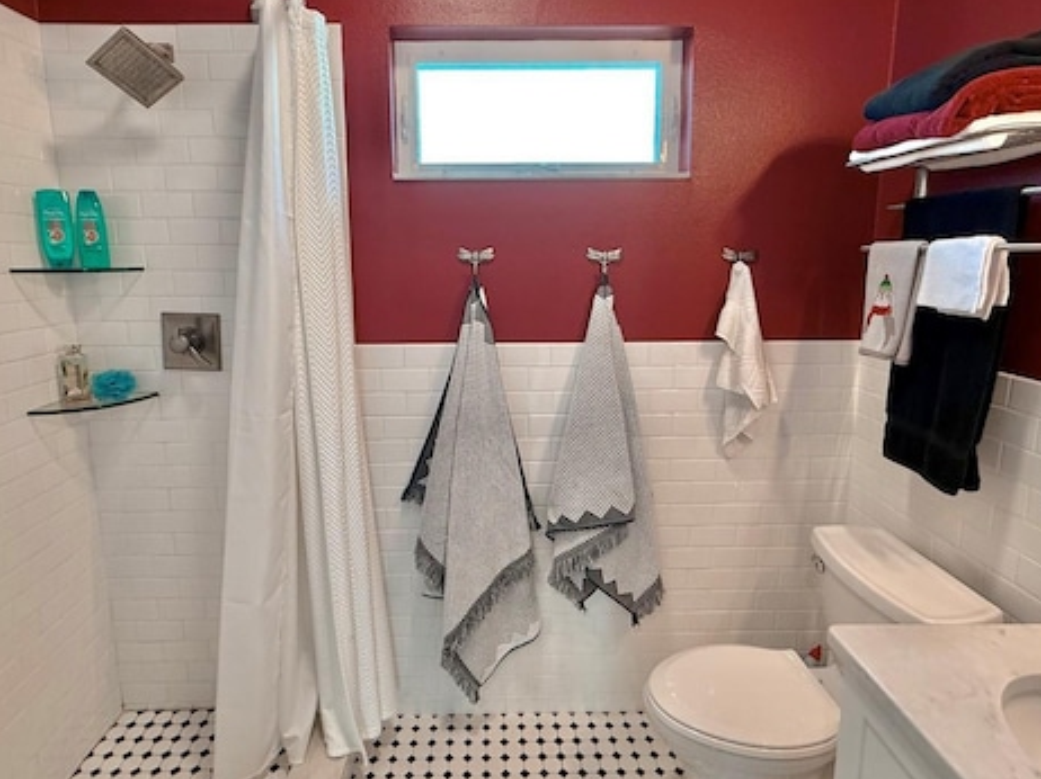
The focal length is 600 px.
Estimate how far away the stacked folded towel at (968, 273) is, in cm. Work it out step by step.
Edges: (919, 278), (1009, 278)
Physical size: about 17.1 cm
Size in the image = 1009 - 919 = 90 px
Distance = focal length * physical size / size in the image = 600 * 17.1 / 90 = 114.0 cm
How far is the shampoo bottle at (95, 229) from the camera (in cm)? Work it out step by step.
Edges: (90, 189), (95, 270)
Physical size: about 21.2 cm
Size in the image = sqrt((95 - 90)^2 + (270 - 189)^2) = 81 px
Distance = focal length * physical size / size in the image = 600 * 21.2 / 81 = 157.0 cm
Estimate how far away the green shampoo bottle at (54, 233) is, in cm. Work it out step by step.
Edges: (51, 187), (57, 269)
Physical size: about 20.7 cm
Size in the image = sqrt((57 - 51)^2 + (269 - 187)^2) = 82 px
Distance = focal length * physical size / size in the image = 600 * 20.7 / 82 = 151.5 cm
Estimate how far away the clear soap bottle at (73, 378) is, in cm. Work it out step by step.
Edges: (68, 344), (75, 404)
Physical size: about 16.3 cm
Size in the image = sqrt((75 - 68)^2 + (404 - 344)^2) = 60 px
Distance = focal length * physical size / size in the image = 600 * 16.3 / 60 = 163.0 cm
